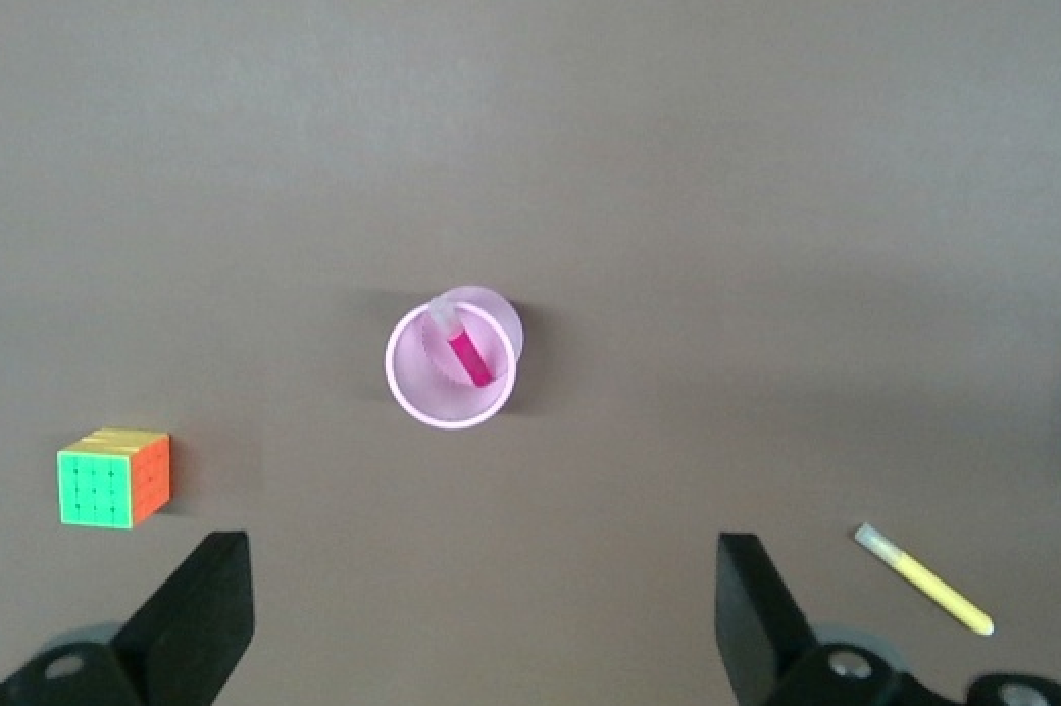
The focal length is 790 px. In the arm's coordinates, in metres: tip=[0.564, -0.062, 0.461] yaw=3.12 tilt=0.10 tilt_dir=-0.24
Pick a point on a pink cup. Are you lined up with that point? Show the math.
Pink cup: pixel (431, 386)
Spot straight below the gripper: (581, 323)
Error right in the picture ≈ -0.112 m
Error up in the picture ≈ -0.041 m
Picture right, in the arm's axes = (cos(yaw), sin(yaw)) = (cos(3.12), sin(3.12)) = (-1.000, 0.022)
Picture up, in the arm's axes = (-sin(yaw), cos(yaw)) = (-0.022, -1.000)
Move = error right × picture right + error up × picture up = -0.112 × (-1.000, 0.022) + (-0.041) × (-0.022, -1.000) = (0.113, 0.039) m
Target = tip + move = (0.564, -0.062) + (0.113, 0.039) = (0.677, -0.023) m
Length of the move = √(0.113² + 0.039²) = 0.120 m
Lined up (within 0.02 m)? 0.120 ≥ 0.02, so no
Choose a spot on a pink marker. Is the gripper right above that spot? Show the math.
Pink marker: pixel (443, 317)
Spot straight below the gripper: (581, 323)
Error right in the picture ≈ -0.086 m
Error up in the picture ≈ 0.018 m
Picture right, in the arm's axes = (cos(yaw), sin(yaw)) = (cos(3.12), sin(3.12)) = (-1.000, 0.022)
Picture up, in the arm's axes = (-sin(yaw), cos(yaw)) = (-0.022, -1.000)
Move = error right × picture right + error up × picture up = -0.086 × (-1.000, 0.022) + 0.018 × (-0.022, -1.000) = (0.086, -0.020) m
Target = tip + move = (0.564, -0.062) + (0.086, -0.020) = (0.650, -0.082) m
Length of the move = √(0.086² + (-0.020)²) = 0.088 m
Lined up (within 0.02 m)? 0.088 ≥ 0.02, so no
